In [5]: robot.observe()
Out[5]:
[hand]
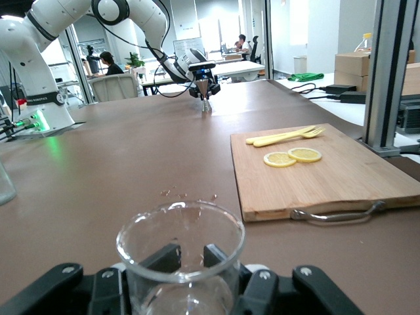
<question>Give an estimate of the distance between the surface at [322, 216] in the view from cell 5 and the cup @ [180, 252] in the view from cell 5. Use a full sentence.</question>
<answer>The estimated distance from the cup @ [180, 252] in the view from cell 5 to the surface at [322, 216] in the view from cell 5 is 9.5 inches.</answer>
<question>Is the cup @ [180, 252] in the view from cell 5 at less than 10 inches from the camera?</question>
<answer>yes</answer>
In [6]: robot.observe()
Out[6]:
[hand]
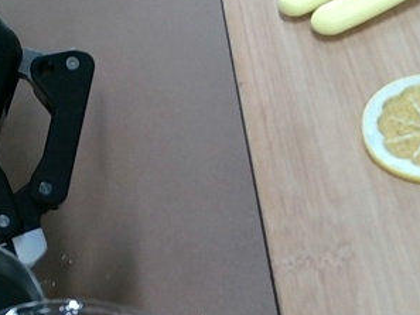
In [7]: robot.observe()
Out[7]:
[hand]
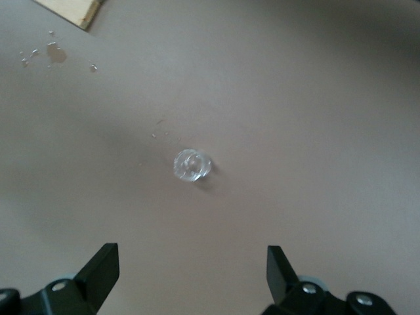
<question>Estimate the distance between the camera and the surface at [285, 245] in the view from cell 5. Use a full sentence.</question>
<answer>The camera is separated from the surface at [285, 245] in the view from cell 5 by 11.3 inches.</answer>
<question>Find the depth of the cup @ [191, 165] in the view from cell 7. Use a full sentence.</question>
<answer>In camera coordinates, the cup @ [191, 165] in the view from cell 7 has a depth of 17.7 inches.</answer>
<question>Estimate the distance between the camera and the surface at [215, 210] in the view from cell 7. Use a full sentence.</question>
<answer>Looking through the camera, the surface at [215, 210] in the view from cell 7 is about 17.3 inches away.</answer>
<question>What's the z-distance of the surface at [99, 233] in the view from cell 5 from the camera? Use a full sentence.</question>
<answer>The estimated depth of the surface at [99, 233] in the view from cell 5 from the camera is 13.8 inches.</answer>
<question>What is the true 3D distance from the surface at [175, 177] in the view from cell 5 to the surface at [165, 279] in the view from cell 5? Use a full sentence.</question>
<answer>The segment joining the surface at [175, 177] in the view from cell 5 and the surface at [165, 279] in the view from cell 5 has a length of 15.3 inches.</answer>
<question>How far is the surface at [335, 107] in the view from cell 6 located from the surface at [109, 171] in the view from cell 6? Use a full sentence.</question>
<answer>The Euclidean distance from the surface at [335, 107] in the view from cell 6 to the surface at [109, 171] in the view from cell 6 measures 5.1 inches.</answer>
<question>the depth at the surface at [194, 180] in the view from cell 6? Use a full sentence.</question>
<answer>The surface at [194, 180] in the view from cell 6 sits 12.0 inches from the camera.</answer>
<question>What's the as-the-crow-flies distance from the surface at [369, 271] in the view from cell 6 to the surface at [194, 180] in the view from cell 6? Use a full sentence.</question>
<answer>The estimated distance from the surface at [194, 180] in the view from cell 6 to the surface at [369, 271] in the view from cell 6 is 4.2 inches.</answer>
